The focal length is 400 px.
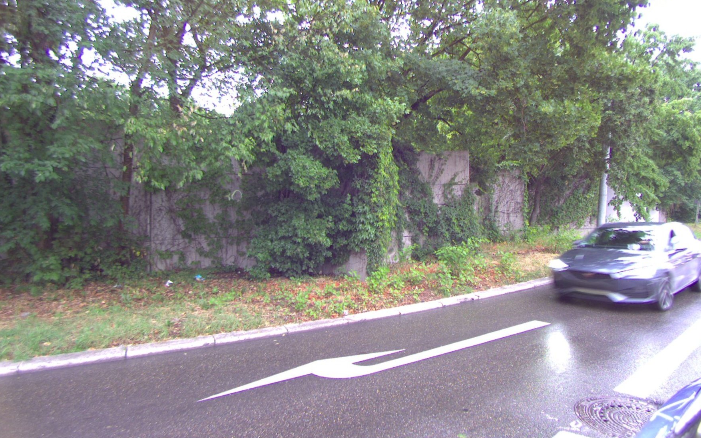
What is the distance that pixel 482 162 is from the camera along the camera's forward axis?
14.6m

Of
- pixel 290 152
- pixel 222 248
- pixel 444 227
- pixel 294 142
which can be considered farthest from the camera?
pixel 444 227

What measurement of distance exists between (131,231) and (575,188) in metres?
18.8

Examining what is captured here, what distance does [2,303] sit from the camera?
5.92 meters

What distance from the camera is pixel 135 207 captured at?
8.59m

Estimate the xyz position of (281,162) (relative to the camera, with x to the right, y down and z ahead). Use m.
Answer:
(-1.21, -0.96, 6.99)

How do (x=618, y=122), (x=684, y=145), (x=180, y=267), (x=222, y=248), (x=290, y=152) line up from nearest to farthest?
(x=290, y=152), (x=180, y=267), (x=222, y=248), (x=618, y=122), (x=684, y=145)

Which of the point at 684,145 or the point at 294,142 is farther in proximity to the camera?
the point at 684,145

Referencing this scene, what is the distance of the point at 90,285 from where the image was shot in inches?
284

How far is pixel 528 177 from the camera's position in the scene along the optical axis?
18.7 metres

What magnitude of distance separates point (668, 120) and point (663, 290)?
78.6ft

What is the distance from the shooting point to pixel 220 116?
658 cm

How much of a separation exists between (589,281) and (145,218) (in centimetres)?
876

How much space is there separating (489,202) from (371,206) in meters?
9.07

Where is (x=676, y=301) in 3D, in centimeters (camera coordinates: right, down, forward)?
(587, 144, 718)

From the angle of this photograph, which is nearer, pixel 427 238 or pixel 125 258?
pixel 125 258

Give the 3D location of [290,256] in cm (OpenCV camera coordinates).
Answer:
(-127, 76, 839)

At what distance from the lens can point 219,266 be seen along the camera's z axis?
9.25 m

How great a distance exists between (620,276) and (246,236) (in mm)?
7774

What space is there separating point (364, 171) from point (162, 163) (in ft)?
13.1

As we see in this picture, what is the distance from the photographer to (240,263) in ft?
32.4

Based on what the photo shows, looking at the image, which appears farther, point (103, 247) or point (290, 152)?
point (103, 247)

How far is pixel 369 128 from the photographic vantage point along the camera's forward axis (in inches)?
279
